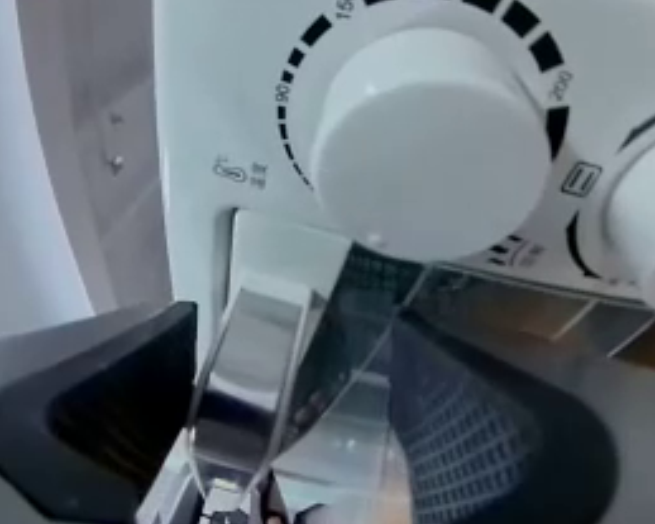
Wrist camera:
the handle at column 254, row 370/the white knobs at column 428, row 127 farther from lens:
the handle
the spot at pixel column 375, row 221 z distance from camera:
6.7 centimetres
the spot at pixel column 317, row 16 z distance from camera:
6.5 centimetres
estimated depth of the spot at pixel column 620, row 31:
5.9 centimetres
